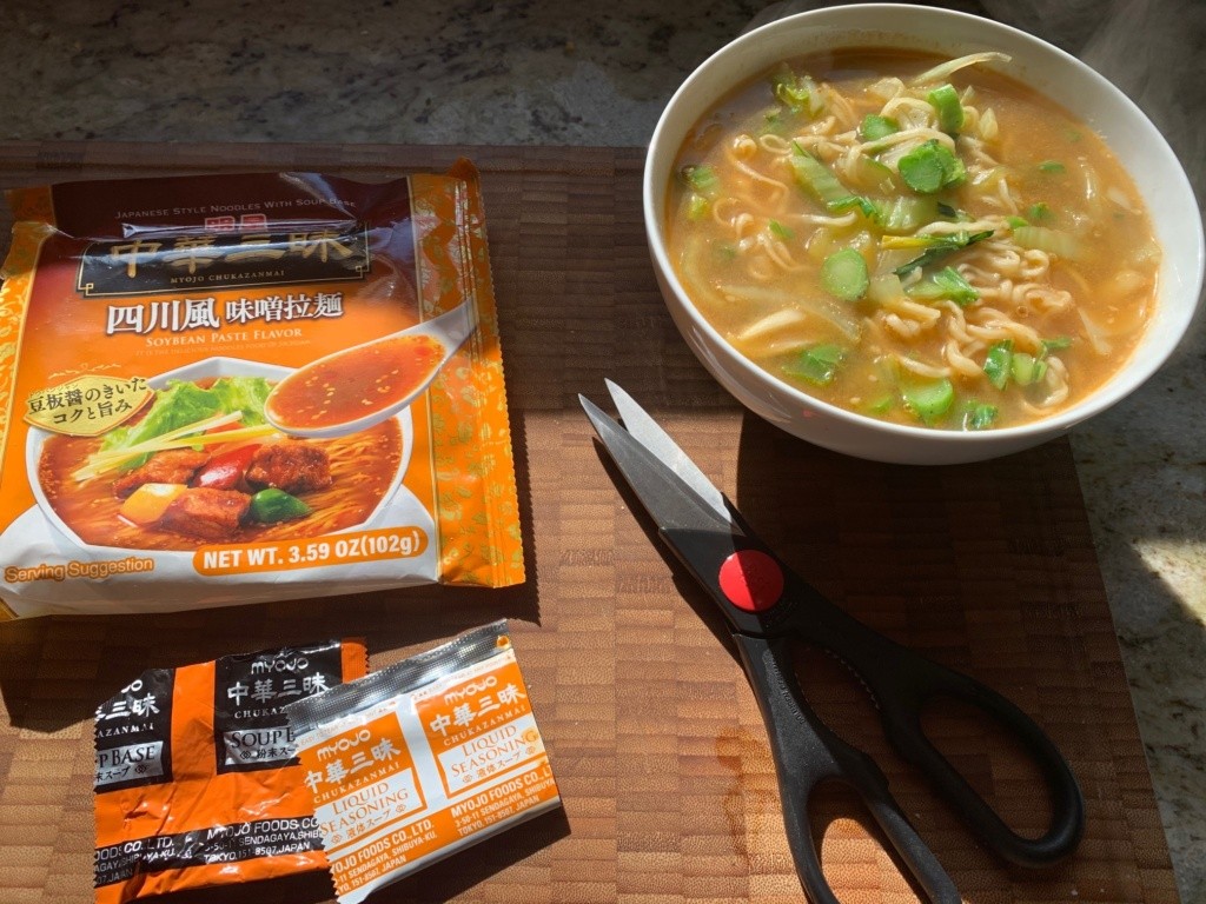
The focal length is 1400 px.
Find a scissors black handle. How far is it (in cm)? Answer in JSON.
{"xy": [894, 704], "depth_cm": 43.3}
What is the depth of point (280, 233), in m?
0.506
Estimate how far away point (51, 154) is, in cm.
52.6
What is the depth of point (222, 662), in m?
0.444
